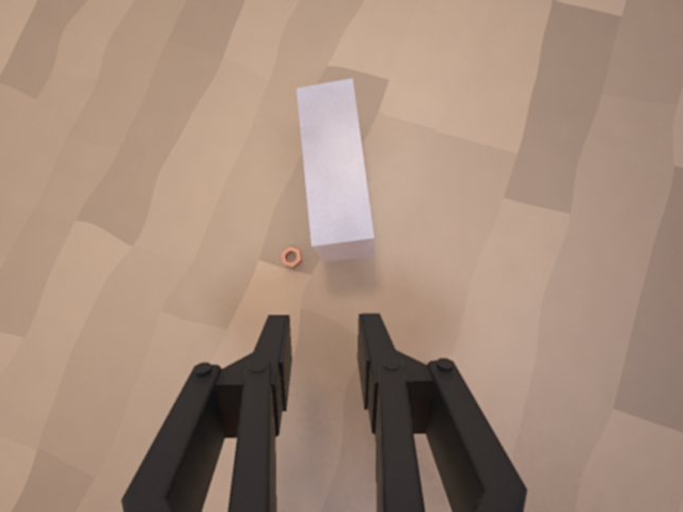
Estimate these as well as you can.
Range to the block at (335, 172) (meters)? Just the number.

0.165

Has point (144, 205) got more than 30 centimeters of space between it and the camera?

no

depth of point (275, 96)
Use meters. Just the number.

0.219

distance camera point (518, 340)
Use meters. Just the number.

0.180

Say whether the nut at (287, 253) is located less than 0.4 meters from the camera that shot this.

yes

